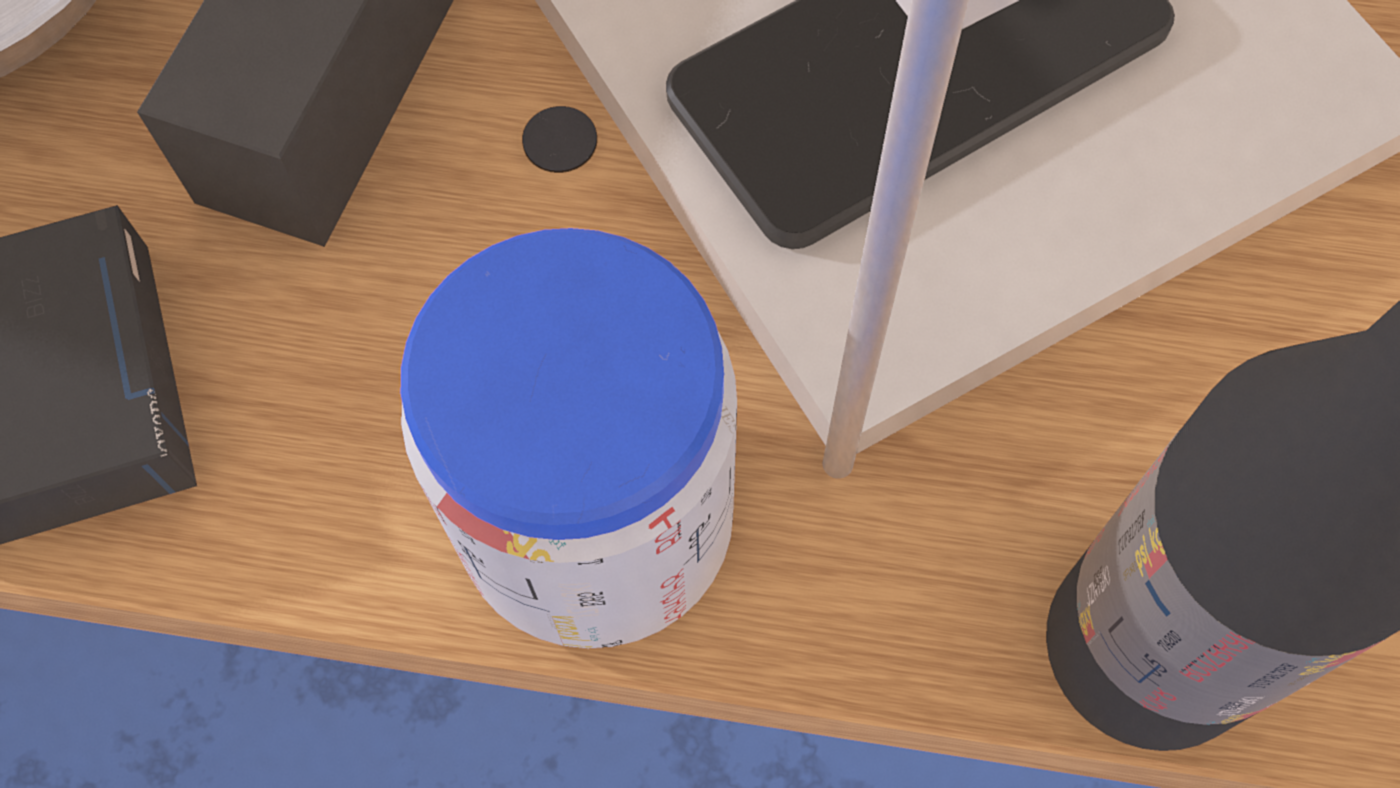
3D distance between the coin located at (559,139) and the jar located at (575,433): 7.1 in
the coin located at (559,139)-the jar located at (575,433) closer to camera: the jar
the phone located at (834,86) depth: 18.6 in
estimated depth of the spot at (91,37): 20.1 in
